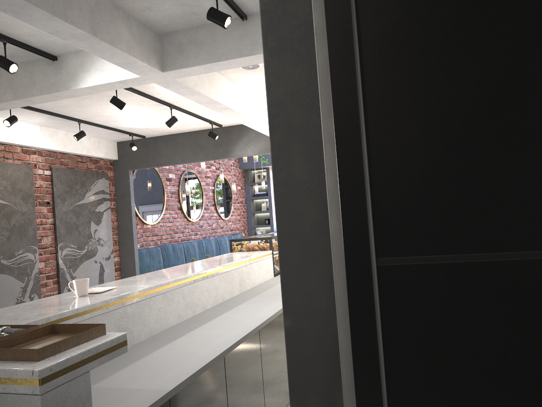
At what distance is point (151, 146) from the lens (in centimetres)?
778

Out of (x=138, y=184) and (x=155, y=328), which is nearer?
(x=155, y=328)

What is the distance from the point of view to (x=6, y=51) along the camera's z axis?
12.3 feet

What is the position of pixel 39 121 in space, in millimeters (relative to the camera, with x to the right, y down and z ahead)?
(-3025, -1129, 6145)

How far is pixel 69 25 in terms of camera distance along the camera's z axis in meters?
2.70

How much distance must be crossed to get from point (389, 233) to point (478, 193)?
19 cm

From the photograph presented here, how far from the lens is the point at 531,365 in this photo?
897mm

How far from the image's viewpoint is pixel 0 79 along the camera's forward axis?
413cm

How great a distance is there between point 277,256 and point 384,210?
4.51 metres

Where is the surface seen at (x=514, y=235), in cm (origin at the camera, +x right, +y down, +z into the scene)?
(47, 5, 91)

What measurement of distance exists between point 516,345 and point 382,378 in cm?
27

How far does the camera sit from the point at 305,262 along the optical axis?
1.05m

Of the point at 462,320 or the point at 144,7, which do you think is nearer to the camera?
the point at 462,320

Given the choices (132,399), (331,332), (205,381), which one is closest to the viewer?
(331,332)

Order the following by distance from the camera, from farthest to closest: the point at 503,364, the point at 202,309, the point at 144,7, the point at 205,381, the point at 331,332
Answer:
the point at 202,309
the point at 144,7
the point at 205,381
the point at 331,332
the point at 503,364

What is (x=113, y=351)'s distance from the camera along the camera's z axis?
157 centimetres

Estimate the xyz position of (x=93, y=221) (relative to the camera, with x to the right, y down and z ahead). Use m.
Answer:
(-2.78, 0.22, 7.34)

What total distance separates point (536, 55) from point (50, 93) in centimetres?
394

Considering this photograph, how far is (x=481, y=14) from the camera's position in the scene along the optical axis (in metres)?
0.92

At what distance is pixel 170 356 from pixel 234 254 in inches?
106

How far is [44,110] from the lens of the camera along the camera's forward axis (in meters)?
5.59

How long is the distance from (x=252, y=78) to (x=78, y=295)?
10.2 feet

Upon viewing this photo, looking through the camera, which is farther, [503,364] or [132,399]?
[132,399]
